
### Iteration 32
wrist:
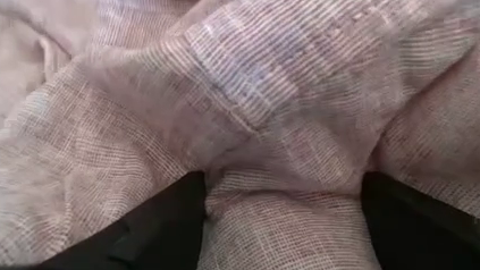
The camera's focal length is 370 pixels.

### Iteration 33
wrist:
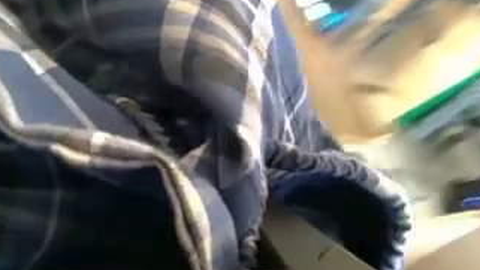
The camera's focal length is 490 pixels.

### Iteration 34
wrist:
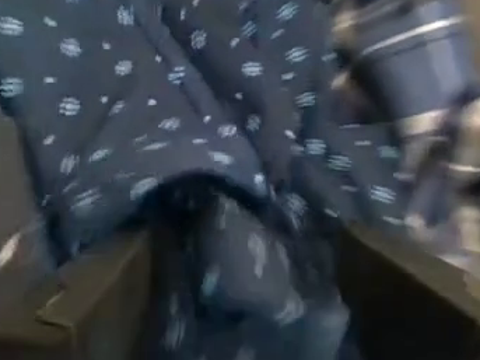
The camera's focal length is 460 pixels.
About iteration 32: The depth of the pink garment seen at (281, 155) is 9.0 cm.
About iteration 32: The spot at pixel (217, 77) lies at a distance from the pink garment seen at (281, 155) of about 2.5 cm.
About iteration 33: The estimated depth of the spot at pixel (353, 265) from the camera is 7.0 cm.
